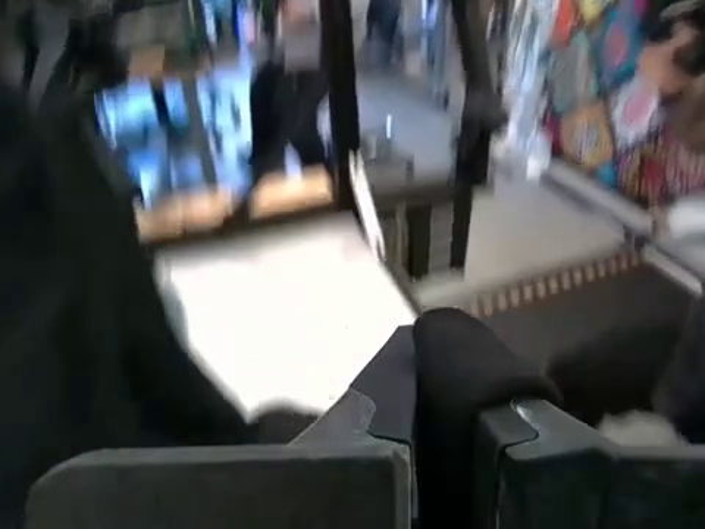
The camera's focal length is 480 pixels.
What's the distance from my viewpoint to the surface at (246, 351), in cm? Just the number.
59.1
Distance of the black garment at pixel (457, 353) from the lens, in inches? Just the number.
3.4
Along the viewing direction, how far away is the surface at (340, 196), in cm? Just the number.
82.2
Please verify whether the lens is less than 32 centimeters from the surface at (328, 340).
no
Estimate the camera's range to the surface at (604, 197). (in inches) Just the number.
100.7
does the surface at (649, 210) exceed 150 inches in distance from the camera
no
